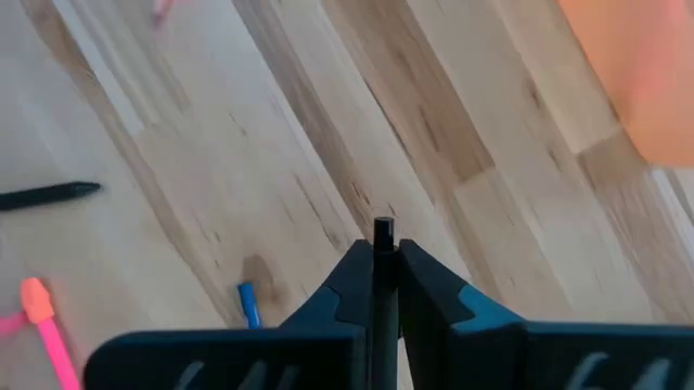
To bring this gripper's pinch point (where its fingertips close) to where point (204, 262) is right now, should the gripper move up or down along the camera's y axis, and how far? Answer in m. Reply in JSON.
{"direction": "down", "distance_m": 0.020}

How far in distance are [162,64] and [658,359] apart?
23.5 centimetres

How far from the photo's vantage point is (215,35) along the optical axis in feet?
0.657

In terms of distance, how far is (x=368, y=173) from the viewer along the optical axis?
20.4 cm

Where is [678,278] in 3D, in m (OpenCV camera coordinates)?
(0.196, 0.050, 0.211)

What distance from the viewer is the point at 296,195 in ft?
0.666

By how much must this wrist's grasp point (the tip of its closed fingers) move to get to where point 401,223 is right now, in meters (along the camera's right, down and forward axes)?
(0.017, -0.003, 0.096)

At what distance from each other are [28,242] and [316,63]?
0.193 m

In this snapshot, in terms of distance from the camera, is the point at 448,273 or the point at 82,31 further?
the point at 82,31

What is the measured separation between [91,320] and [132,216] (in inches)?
2.54

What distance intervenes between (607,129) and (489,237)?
0.097 metres

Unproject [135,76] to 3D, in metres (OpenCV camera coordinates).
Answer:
(-0.126, -0.069, 0.199)

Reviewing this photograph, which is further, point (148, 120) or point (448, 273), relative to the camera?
point (148, 120)

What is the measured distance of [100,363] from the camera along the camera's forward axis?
0.035m

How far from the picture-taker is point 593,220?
20.9 cm

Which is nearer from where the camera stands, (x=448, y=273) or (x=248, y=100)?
(x=448, y=273)

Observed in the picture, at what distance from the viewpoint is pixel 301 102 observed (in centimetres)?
20.2

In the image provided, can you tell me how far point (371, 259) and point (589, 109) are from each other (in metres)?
0.192

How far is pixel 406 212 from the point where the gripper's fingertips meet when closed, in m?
0.099

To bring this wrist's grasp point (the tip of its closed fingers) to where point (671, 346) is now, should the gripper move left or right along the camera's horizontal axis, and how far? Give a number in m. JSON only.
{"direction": "right", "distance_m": 0.022}

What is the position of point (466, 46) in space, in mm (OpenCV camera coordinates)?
(66, -88, 205)

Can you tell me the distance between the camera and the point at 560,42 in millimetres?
207

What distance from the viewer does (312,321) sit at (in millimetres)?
60

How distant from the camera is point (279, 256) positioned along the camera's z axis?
203mm

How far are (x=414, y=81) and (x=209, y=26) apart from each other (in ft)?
0.401
